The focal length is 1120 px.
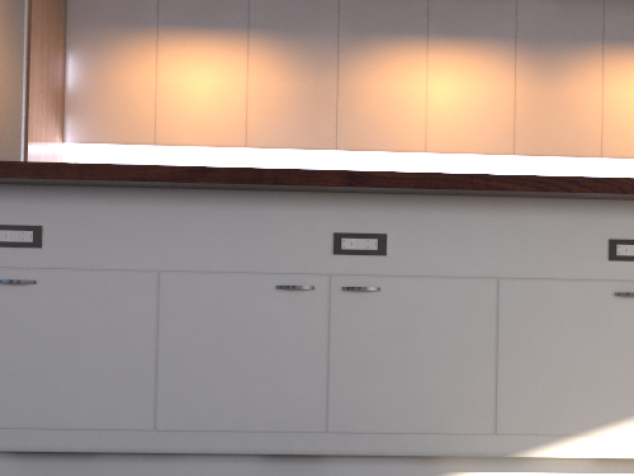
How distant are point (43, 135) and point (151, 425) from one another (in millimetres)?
2909

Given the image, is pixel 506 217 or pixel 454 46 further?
pixel 454 46

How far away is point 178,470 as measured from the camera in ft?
11.5

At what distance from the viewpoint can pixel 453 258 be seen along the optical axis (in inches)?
136

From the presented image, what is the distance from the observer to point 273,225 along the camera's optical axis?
11.5 ft

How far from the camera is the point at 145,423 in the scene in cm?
347

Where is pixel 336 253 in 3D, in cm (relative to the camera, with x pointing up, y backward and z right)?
(-5, -348, 6)

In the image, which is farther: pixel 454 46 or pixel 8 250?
pixel 454 46

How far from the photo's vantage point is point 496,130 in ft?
20.2

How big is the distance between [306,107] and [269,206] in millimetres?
2812

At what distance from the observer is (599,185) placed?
3.32 metres

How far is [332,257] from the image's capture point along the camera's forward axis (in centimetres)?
348

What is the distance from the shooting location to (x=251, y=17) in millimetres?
6329

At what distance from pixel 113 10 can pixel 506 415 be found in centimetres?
385

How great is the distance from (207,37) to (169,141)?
0.60 metres

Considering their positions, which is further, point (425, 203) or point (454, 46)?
point (454, 46)

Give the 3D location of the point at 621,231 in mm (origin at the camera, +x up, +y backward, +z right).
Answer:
(24, -3417, 943)

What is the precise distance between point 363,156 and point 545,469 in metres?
3.28

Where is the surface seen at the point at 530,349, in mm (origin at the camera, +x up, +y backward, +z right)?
(-341, -3400, 655)

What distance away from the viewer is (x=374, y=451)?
11.2ft

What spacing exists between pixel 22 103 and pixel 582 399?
345 cm
